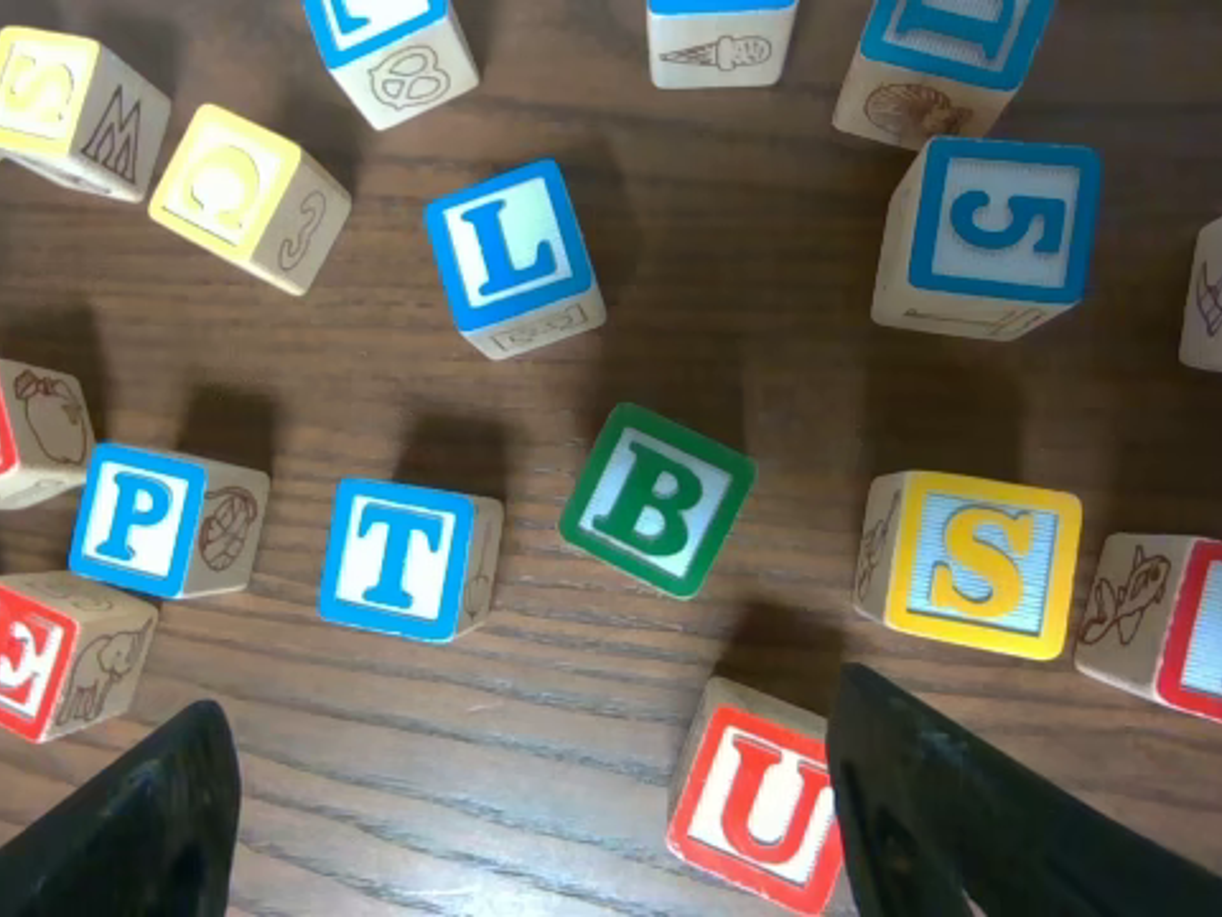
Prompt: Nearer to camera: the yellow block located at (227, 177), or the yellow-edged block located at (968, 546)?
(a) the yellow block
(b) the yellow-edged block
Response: (b)

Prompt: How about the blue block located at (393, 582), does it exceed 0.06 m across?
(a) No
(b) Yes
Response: (a)

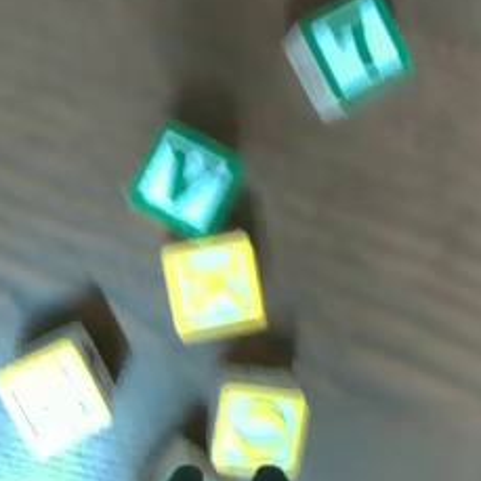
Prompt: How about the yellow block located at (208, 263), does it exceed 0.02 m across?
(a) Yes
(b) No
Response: (a)

